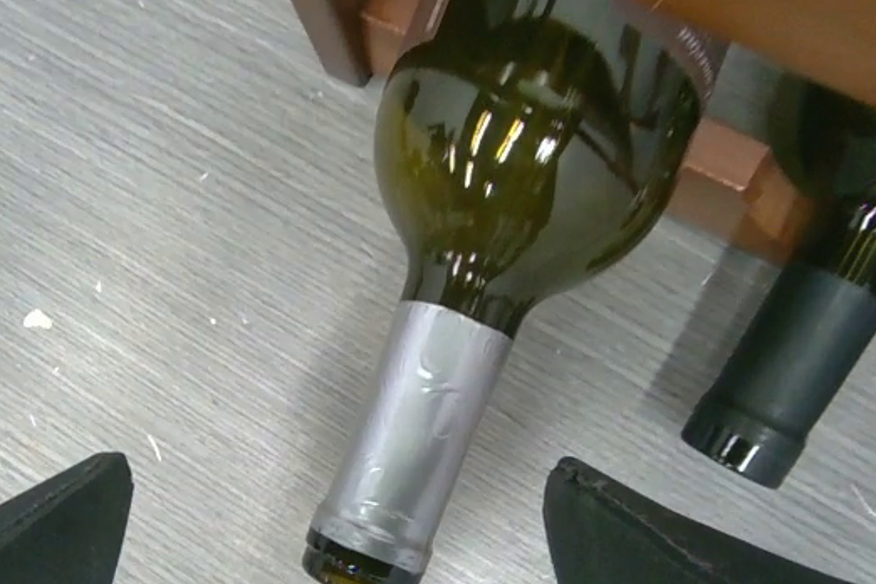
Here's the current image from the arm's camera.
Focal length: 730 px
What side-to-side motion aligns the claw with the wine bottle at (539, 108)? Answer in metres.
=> Right by 0.043 m.
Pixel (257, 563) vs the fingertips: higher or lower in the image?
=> Lower.
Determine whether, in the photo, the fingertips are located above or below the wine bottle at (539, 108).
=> Below.
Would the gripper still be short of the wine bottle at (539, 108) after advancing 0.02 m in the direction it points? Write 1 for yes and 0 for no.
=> 1
